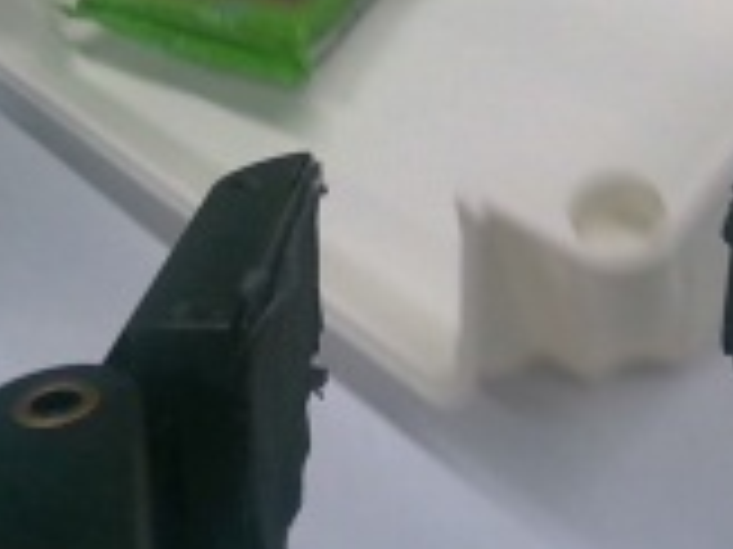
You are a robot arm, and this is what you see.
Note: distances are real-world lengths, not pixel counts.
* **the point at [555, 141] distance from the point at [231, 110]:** 11 centimeters
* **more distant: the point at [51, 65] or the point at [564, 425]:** The point at [51, 65]
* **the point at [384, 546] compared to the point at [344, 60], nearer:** The point at [384, 546]
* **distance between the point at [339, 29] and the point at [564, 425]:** 15 centimeters
